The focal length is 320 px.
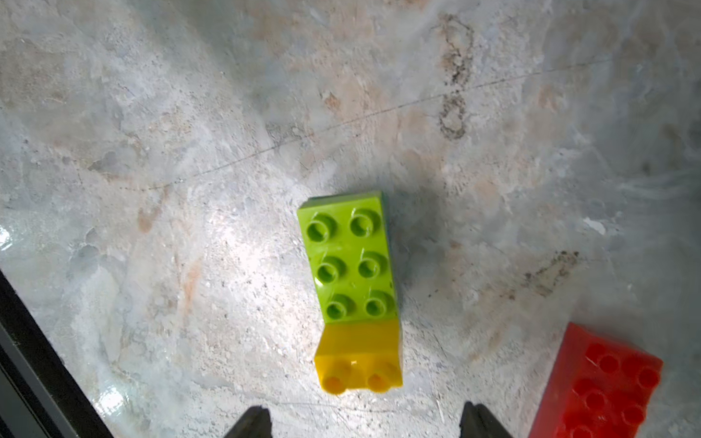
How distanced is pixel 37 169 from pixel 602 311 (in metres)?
0.31

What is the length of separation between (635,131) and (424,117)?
0.10m

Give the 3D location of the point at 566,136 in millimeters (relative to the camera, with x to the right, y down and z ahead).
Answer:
(101, -36, 152)

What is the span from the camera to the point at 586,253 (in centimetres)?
15.3

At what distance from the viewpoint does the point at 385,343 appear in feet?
0.38

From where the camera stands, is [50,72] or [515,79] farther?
[50,72]

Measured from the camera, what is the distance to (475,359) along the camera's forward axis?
16.2 cm

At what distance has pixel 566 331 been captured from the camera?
0.506ft

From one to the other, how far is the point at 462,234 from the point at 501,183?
0.096 ft

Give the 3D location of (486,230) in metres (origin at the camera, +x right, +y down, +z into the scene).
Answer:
(0.067, 0.006, 0.158)

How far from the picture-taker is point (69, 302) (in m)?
0.19

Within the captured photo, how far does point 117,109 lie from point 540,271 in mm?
233

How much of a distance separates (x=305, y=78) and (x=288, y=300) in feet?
0.35

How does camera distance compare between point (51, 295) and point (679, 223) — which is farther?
point (51, 295)

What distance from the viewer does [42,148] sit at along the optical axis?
0.609 feet

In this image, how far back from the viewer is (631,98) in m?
0.15

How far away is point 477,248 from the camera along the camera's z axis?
0.16 m

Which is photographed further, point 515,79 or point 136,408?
point 136,408

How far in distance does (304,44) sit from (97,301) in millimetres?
176

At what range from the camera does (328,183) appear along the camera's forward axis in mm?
168

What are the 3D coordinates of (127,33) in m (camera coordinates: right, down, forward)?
(-0.116, -0.089, 0.176)
